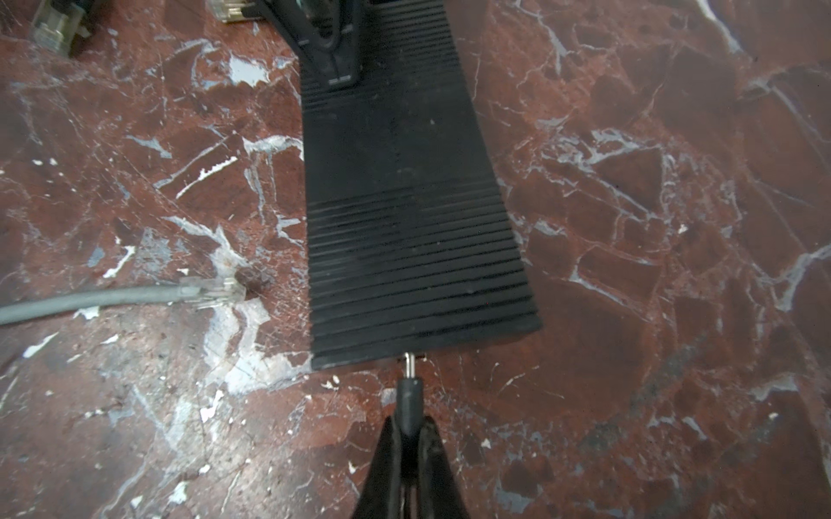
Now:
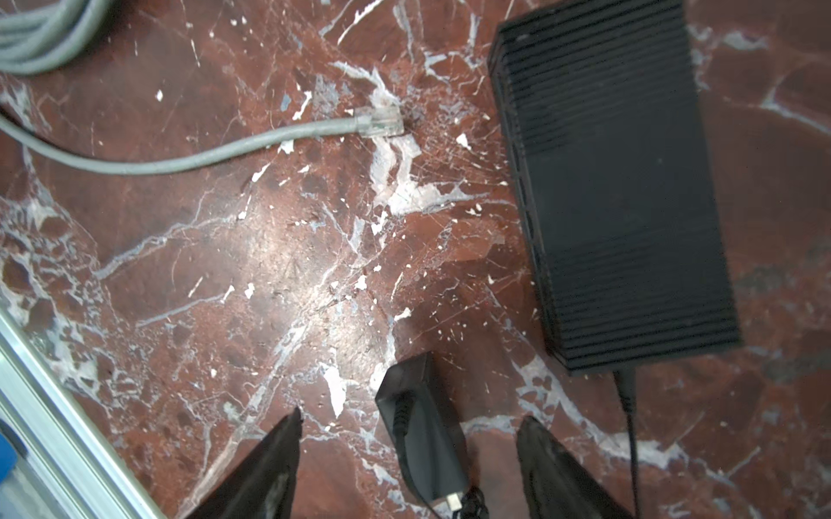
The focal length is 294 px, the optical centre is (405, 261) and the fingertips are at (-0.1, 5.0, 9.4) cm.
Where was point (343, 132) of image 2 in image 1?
[165, 301]
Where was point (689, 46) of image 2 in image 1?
[510, 229]
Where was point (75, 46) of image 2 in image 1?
out of view
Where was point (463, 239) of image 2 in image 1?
[319, 419]
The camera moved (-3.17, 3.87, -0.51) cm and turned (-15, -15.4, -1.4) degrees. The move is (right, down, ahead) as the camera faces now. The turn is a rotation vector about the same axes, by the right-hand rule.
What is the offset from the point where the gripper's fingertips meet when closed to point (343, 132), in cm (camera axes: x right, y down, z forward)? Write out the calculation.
In image 1: (165, 301)
Lens distortion: small, but non-square pixels can throw off triangulation
Depth by eye: about 14.4 cm
Right of the camera: about -3.0 cm
Down from the camera: about -5.9 cm
Offset = (right, down, depth) - fingertips = (-3.0, -5.9, 14.4) - (-0.1, 5.0, 9.4) = (-2.9, -10.9, 5.0) cm
Is that point where the fingertips would close? no
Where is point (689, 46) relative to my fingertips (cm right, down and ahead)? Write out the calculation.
In image 1: (510, 229)
Lens distortion: small, but non-square pixels can throw off triangulation
Depth by eye: about 10.8 cm
Right of the camera: about 10.5 cm
Down from the camera: about -7.4 cm
Offset = (right, down, depth) - fingertips = (10.5, -7.4, 10.8) - (-0.1, 5.0, 9.4) = (10.6, -12.4, 1.4) cm
Is that point where the fingertips would close? no
